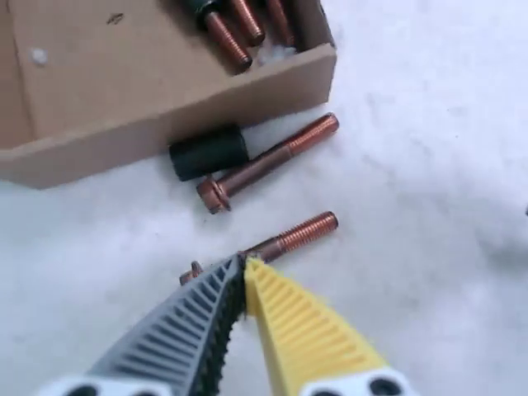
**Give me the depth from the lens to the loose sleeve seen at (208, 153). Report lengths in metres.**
approximately 0.209 metres

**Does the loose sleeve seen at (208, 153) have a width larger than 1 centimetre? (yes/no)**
yes

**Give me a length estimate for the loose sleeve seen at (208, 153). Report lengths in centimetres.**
approximately 4.2 centimetres

